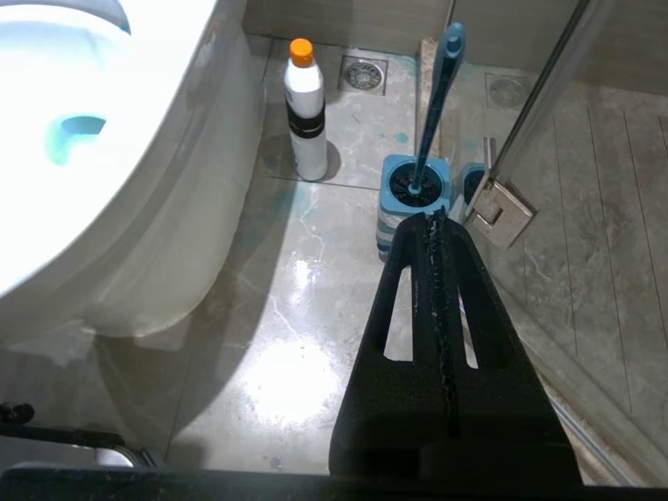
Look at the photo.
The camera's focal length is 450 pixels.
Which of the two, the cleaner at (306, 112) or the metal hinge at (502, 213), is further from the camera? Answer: cleaner
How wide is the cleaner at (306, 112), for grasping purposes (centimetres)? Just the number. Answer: 6
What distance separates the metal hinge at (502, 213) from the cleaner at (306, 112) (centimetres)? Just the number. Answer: 35
